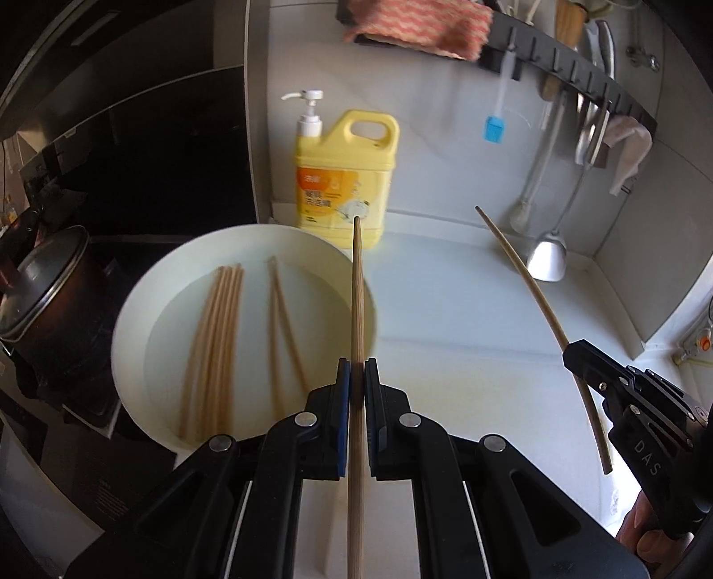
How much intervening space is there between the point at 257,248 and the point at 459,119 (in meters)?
0.362

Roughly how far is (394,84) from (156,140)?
375mm

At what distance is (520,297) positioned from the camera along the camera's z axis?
1.320 ft

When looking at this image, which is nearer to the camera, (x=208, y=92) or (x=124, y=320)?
(x=124, y=320)

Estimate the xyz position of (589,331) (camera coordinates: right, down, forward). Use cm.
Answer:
(42.6, 7.2, 36.2)

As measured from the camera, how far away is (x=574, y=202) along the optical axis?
15.84 inches

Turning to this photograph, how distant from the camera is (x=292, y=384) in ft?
0.829

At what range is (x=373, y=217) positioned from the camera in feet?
1.299

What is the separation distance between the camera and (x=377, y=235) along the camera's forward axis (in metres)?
0.425

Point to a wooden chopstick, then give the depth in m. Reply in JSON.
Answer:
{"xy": [357, 289], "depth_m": 0.159}

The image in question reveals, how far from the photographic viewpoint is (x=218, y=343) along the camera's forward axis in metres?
0.269

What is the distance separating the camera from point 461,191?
43.6cm

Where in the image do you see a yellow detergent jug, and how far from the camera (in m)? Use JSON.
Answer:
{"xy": [345, 177], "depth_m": 0.345}

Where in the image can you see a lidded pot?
(44, 293)

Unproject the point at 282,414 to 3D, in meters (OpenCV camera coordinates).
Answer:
(-0.069, 0.116, 0.229)

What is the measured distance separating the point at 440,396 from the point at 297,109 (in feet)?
1.453

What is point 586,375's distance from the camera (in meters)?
0.109

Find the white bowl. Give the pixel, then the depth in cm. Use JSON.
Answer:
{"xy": [133, 303], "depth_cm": 23.8}

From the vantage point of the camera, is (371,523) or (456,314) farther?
(456,314)

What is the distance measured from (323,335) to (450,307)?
7.30 inches
